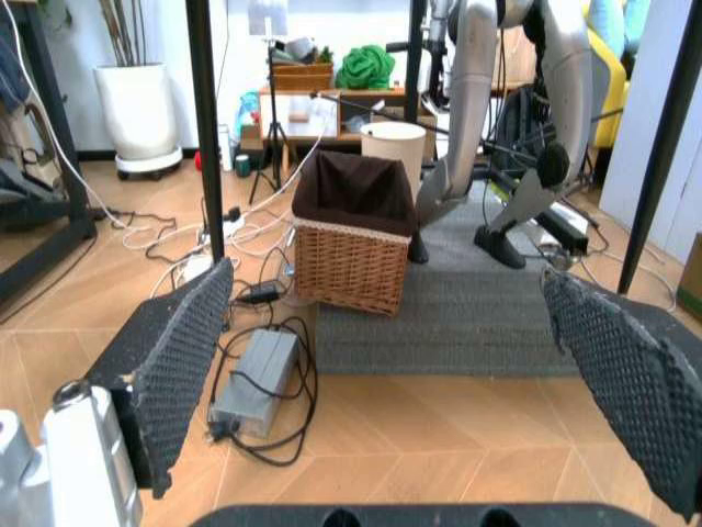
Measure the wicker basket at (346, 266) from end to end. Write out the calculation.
Actual size ~ 28.6 cm
Edge pixels: (295, 258), (403, 276)
Size in the image = sqrt((403 - 295)**2 + (276 - 258)**2) = 109 px
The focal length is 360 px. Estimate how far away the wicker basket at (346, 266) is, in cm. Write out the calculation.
Depth = focal length * actual size / size in the image = 360 * 28.6 / 109 = 94.5 cm
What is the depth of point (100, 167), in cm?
241.5
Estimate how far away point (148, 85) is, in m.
2.038
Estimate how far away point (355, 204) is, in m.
1.277
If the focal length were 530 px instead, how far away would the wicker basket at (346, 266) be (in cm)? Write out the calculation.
Depth = focal length * actual size / size in the image = 530 * 28.6 / 109 = 139.1 cm
